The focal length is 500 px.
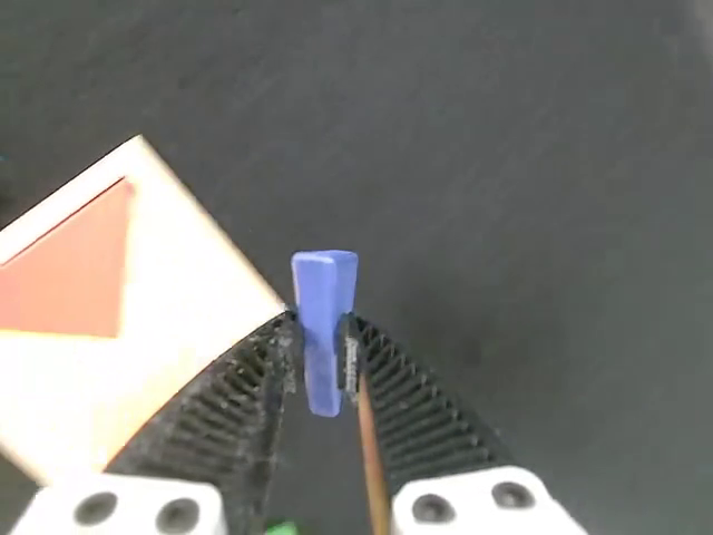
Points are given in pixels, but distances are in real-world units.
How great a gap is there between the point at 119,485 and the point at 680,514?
0.394m

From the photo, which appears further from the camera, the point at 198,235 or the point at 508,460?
the point at 198,235

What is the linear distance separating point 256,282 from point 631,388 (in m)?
0.237

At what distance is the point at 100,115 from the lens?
20.8cm

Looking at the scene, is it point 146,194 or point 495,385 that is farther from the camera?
point 495,385

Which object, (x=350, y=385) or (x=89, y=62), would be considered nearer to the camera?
(x=350, y=385)

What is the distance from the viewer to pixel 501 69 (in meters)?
0.258

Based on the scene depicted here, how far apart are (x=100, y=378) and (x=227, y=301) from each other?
0.061m

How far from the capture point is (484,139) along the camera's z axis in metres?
0.260

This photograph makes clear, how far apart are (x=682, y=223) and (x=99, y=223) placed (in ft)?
1.041

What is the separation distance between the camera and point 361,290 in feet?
0.820

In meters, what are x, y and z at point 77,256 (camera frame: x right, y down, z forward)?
(-0.111, -0.001, 0.206)

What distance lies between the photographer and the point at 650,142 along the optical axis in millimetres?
291

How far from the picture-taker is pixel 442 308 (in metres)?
0.264

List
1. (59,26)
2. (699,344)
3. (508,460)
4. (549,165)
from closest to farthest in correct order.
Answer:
(508,460)
(59,26)
(549,165)
(699,344)

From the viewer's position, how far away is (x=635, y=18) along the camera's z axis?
0.279 meters

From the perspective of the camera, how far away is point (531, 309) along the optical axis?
11.03 inches

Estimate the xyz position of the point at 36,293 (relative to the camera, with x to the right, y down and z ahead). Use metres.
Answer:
(-0.125, 0.013, 0.203)

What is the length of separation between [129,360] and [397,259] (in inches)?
5.17

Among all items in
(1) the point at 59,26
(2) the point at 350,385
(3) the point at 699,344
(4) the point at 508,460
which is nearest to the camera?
(4) the point at 508,460

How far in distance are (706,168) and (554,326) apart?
138 mm

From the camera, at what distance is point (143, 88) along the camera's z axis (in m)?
0.211

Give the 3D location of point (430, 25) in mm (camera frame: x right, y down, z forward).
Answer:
(39, -113, 244)
